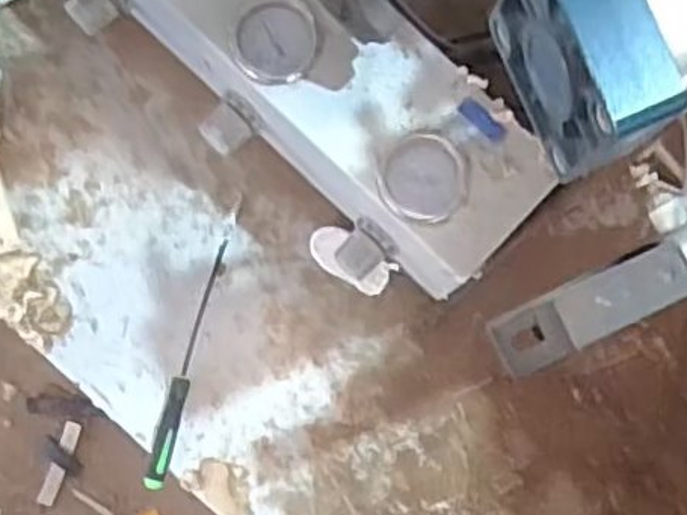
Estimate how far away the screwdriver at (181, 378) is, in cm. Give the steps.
Opposite edges: (223, 236), (156, 491)
True size across the line of sight ~ 20.4 cm
Apparent size = sqrt((223 - 156)**2 + (491 - 236)**2) = 264 px
Focal length ~ 880 px
Distance = focal length * true size / apparent size = 880 * 20.4 / 264 = 68.0 cm
